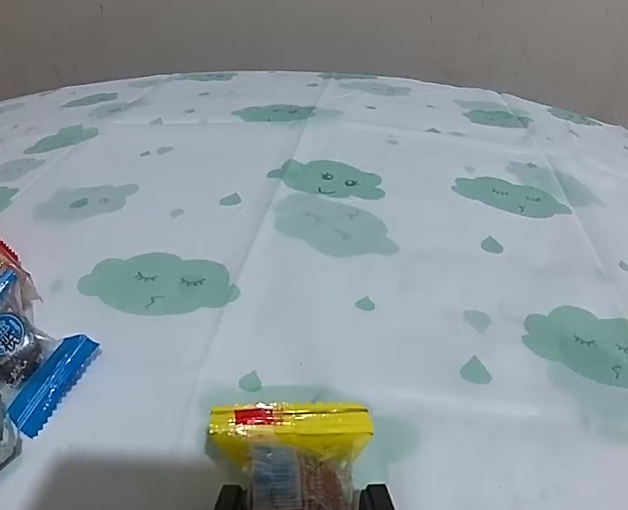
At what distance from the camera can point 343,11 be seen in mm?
1001

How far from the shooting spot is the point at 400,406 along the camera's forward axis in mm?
145

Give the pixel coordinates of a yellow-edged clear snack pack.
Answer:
(296, 497)

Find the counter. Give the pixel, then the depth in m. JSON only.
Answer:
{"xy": [466, 272], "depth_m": 0.203}

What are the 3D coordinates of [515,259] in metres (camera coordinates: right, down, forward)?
(0.095, -0.001, 0.213)

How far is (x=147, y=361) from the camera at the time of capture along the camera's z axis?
158 millimetres

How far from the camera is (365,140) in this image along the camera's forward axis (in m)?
0.319

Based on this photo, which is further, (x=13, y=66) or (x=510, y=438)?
(x=13, y=66)

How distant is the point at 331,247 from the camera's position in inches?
8.45

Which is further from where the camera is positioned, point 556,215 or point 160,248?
point 556,215

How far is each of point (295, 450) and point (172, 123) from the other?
31.1 centimetres

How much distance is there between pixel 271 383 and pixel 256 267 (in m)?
0.063

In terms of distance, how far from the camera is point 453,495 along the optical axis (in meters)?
0.118

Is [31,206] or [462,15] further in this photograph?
[462,15]

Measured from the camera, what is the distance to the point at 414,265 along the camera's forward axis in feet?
0.672

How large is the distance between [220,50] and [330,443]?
3.765 ft

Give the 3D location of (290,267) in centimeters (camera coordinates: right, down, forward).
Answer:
(-1.0, 0.5, 20.2)

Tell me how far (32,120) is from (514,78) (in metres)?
0.994

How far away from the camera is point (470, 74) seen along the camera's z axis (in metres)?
1.033
